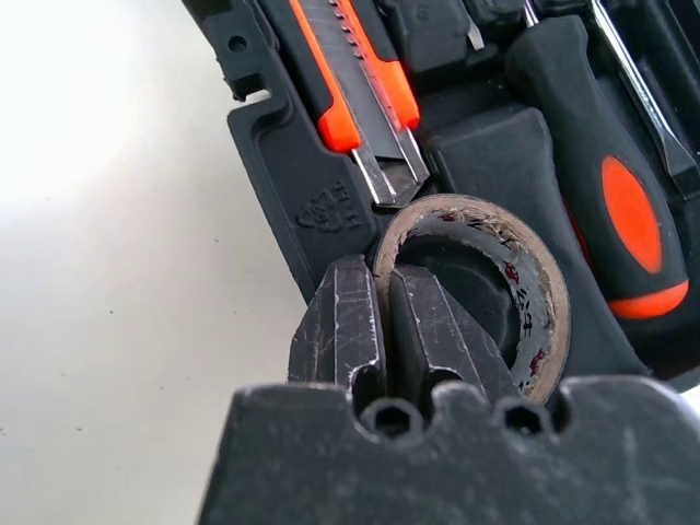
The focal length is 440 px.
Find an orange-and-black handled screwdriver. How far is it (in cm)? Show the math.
Pixel: (608, 185)
Opposite edges: (557, 174), (632, 141)
Apparent size = sqrt((632 - 557)^2 + (174 - 141)^2) = 82 px
Actual size ≈ 2.4 cm
Depth = focal length * actual size / apparent size = 440 * 2.4 / 82 = 12.9 cm
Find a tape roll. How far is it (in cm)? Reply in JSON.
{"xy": [470, 221], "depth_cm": 10.9}
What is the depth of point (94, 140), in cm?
14.2
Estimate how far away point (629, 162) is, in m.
0.127
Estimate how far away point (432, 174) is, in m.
0.130
